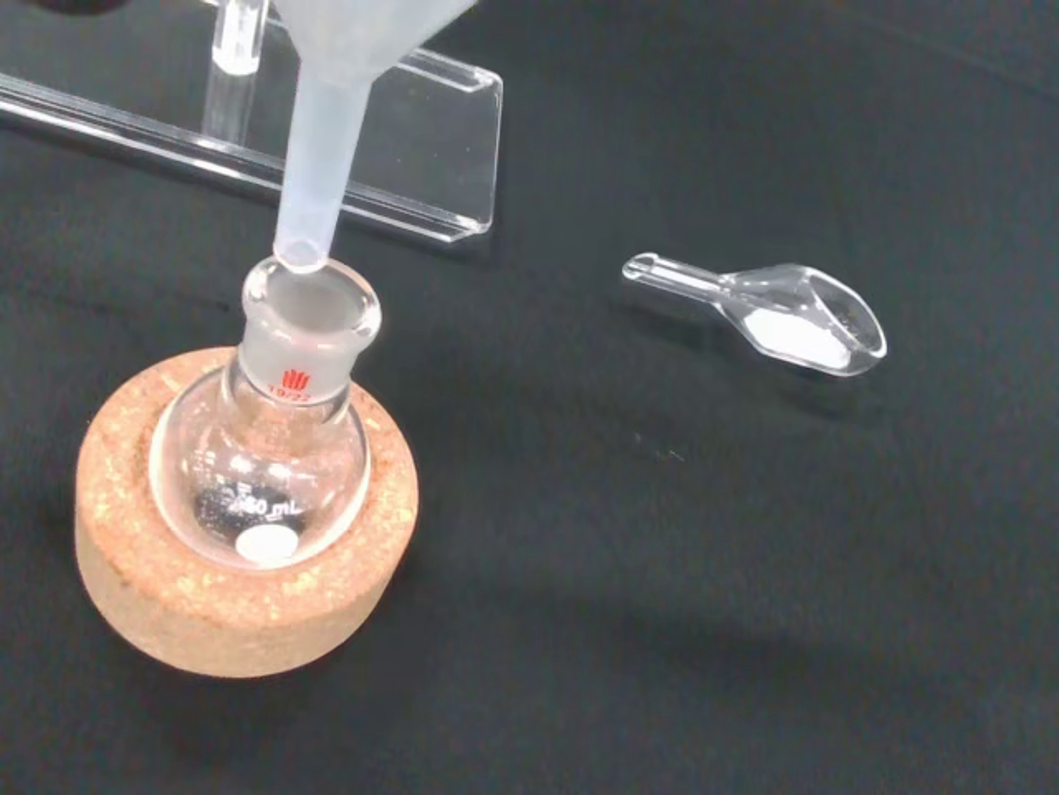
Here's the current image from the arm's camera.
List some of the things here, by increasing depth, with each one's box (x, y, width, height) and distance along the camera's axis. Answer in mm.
- glass round-bottom flask: [149, 258, 232, 312], 217 mm
- clear acrylic stand: [0, 0, 503, 243], 353 mm
- glass weighing scoop: [622, 253, 265, 125], 378 mm

